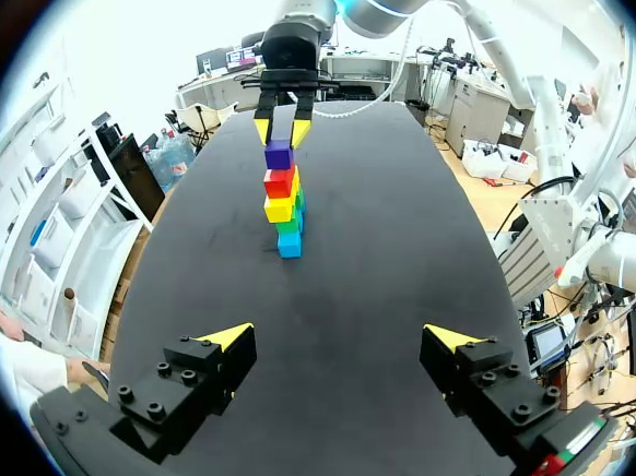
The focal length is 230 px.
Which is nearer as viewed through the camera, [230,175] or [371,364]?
[371,364]

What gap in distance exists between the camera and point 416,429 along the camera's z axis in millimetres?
183

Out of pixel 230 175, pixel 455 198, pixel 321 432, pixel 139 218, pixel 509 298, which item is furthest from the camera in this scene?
pixel 139 218

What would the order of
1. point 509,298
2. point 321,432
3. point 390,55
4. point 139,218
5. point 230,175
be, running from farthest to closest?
point 390,55
point 139,218
point 230,175
point 509,298
point 321,432

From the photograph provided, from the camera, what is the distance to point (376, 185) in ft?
1.45

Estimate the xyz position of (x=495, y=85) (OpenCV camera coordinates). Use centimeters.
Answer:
(178.7, -162.9, 144.5)

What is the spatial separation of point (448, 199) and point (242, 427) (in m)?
0.52

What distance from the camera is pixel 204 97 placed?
247.0 centimetres

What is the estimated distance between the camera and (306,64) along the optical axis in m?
0.24

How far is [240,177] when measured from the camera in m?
0.50

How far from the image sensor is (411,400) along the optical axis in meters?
0.21

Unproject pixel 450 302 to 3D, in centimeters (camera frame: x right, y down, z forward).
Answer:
(18.8, 9.3, 28.0)

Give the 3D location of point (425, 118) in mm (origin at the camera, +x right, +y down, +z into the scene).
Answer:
(1228, -1423, 2224)

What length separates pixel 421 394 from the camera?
211 mm

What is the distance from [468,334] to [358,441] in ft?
0.66

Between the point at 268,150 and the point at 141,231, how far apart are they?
6.187 ft

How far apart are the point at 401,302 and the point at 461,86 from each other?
2.17 metres

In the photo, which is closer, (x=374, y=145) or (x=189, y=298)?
(x=189, y=298)

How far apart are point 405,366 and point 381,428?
0.09 meters

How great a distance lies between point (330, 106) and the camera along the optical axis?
2.412 feet

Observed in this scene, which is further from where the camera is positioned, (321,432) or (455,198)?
(455,198)

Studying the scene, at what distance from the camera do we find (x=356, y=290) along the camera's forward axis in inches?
12.24

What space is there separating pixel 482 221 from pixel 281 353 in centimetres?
165.4
